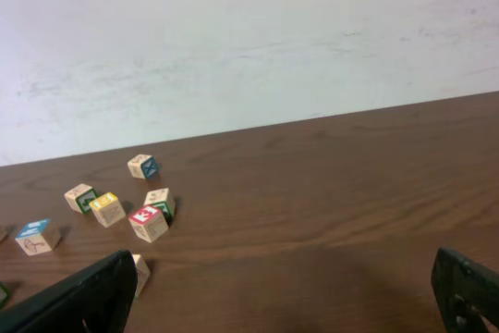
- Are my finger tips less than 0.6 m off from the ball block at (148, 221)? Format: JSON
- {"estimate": true}
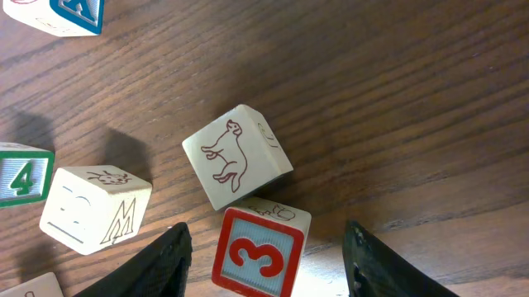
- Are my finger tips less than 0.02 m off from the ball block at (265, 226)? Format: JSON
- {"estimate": true}
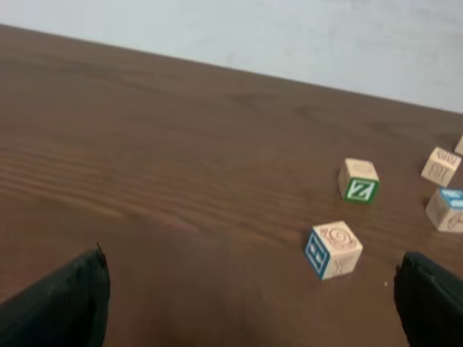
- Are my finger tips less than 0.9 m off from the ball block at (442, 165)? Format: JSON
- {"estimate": true}
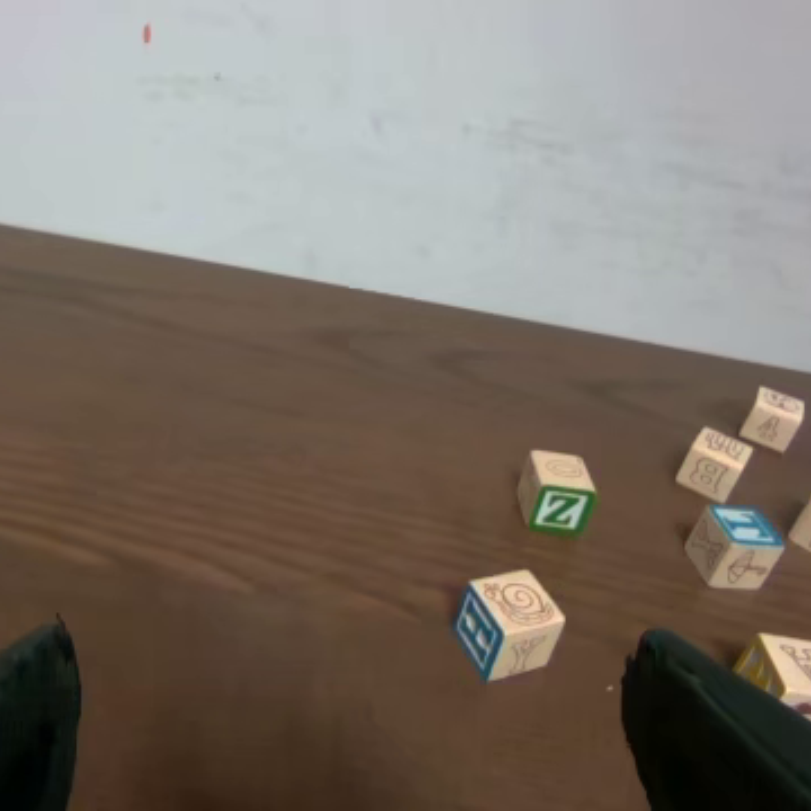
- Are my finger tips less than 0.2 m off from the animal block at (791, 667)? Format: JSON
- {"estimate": false}
